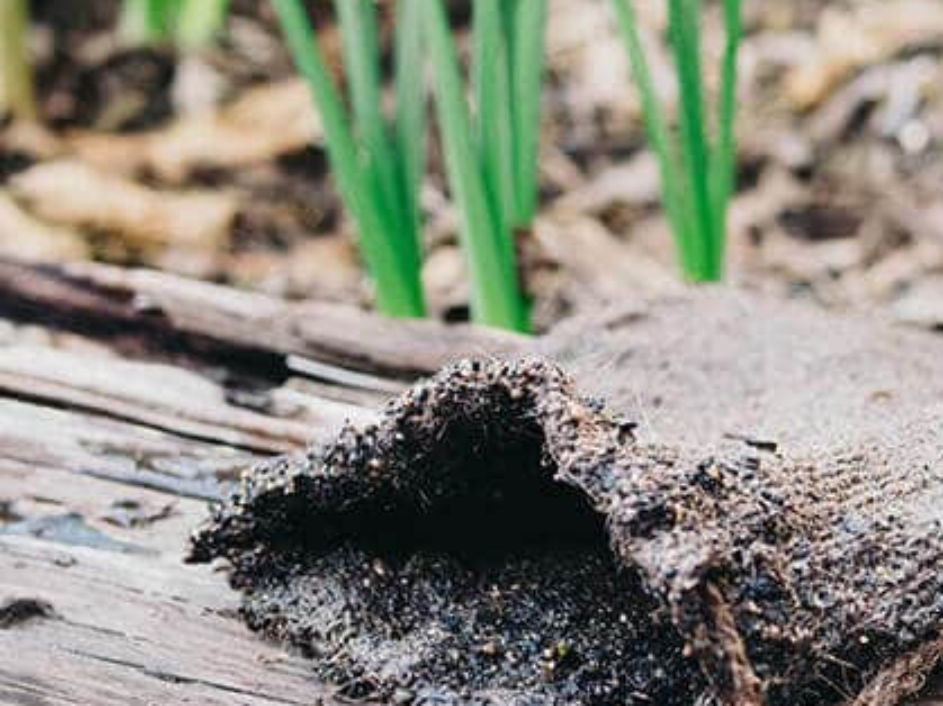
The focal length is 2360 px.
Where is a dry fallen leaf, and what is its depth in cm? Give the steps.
Position in the image: (210, 136)
Opposite edges: (59, 151), (316, 115)
Apparent size = √((316 − 59)² + (151 − 115)²) = 260 px
Actual size ≈ 7.5 cm
Depth = focal length × actual size ÷ apparent size = 2360 × 7.5 ÷ 260 = 68.1 cm
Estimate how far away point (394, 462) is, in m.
0.399
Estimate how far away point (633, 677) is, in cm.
38.5
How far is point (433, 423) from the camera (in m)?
0.395
